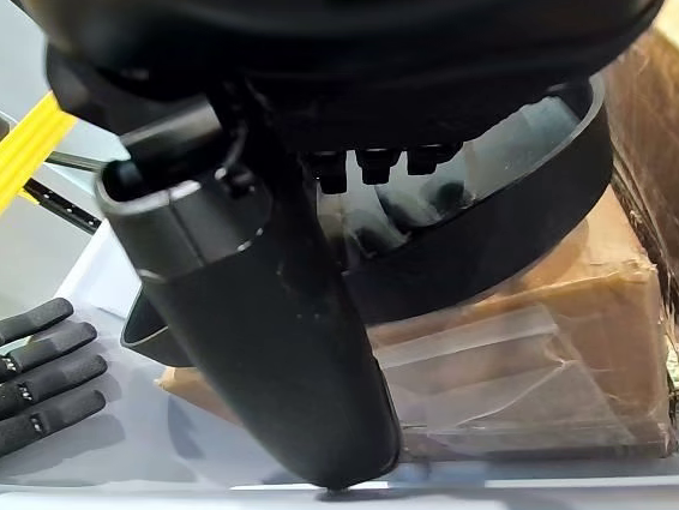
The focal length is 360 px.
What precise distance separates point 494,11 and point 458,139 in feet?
0.070

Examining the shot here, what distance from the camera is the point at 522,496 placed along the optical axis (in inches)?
2.92

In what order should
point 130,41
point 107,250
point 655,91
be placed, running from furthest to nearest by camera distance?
point 107,250 → point 655,91 → point 130,41

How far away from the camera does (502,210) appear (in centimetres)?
10.1

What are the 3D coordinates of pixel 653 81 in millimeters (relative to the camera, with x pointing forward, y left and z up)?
(139, -117, 65)

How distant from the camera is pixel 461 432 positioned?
223 millimetres

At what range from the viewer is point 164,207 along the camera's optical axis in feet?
0.175

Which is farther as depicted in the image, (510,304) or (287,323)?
(510,304)

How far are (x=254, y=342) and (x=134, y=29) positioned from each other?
0.158 feet

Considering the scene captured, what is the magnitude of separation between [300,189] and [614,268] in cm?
13.1

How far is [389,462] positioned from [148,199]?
8.5 cm

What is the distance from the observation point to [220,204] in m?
0.055

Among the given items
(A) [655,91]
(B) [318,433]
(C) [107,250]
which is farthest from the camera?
(C) [107,250]

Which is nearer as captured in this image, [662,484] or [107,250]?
[662,484]

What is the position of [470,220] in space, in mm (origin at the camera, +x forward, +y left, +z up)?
(104, -37, 10)

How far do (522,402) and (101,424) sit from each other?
0.273 m

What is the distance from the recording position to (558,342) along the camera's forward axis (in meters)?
0.158

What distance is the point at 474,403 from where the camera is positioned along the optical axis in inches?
7.73

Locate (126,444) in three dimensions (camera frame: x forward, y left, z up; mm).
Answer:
(250, 152, -135)

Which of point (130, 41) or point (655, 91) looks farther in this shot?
point (655, 91)

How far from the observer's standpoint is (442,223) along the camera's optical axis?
113mm

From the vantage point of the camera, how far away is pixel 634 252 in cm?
13.6
